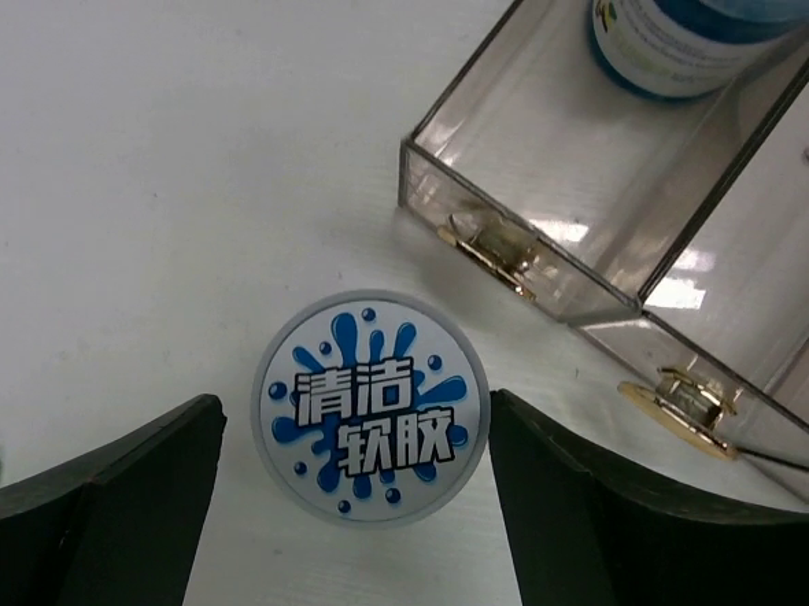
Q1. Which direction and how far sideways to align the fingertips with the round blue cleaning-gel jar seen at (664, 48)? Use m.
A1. right by 0.102 m

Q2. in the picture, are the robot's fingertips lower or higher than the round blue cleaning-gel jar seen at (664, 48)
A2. lower

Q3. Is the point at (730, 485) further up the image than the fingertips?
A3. no

